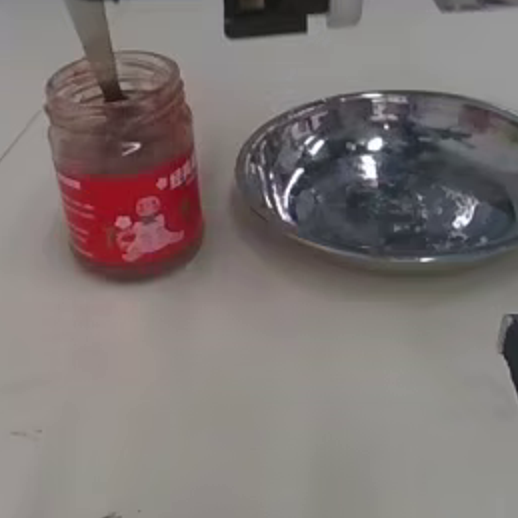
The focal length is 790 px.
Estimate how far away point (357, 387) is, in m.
0.264
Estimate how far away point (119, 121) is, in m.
0.284
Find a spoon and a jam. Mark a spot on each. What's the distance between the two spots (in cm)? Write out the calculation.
Spoon: at (97, 45), depth: about 28.7 cm
Jam: at (123, 167), depth: about 29.1 cm
Gap in the image plane: about 4.5 cm
Depth gap = 29.1 - 28.7 = 0.4 cm
Distance = sqrt(gap in the image plane^2 + depth gap^2) = sqrt(4.5^2 + 0.4^2) = 4.5 cm
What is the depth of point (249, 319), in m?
0.299
